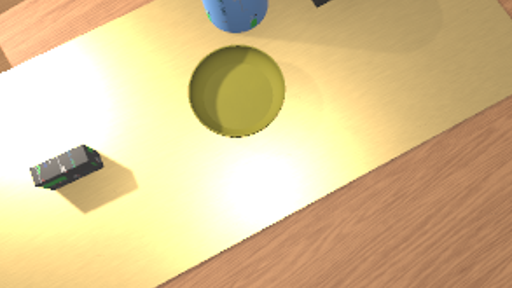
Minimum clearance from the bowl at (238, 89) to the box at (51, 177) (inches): 4.4
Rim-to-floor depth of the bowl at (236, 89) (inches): 0.8
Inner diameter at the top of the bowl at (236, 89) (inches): 3.9
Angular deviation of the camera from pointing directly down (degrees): 13
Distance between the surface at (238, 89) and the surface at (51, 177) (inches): 8.2
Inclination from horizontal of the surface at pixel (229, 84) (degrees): 0
